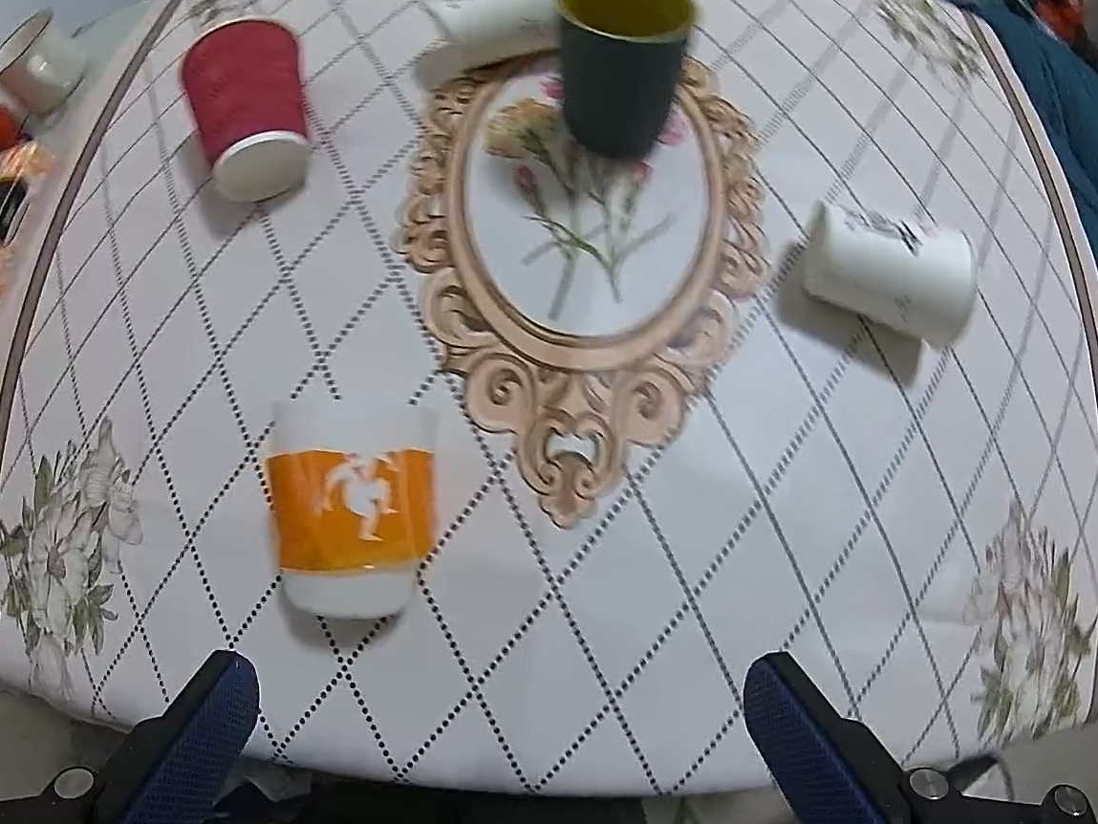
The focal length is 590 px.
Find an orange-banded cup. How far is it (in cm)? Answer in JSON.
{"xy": [352, 470], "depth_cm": 22.7}
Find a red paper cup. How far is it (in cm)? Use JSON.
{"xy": [241, 77], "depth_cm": 26.9}
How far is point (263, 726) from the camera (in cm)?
28.6
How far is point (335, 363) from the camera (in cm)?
31.2
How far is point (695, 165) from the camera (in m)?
0.310
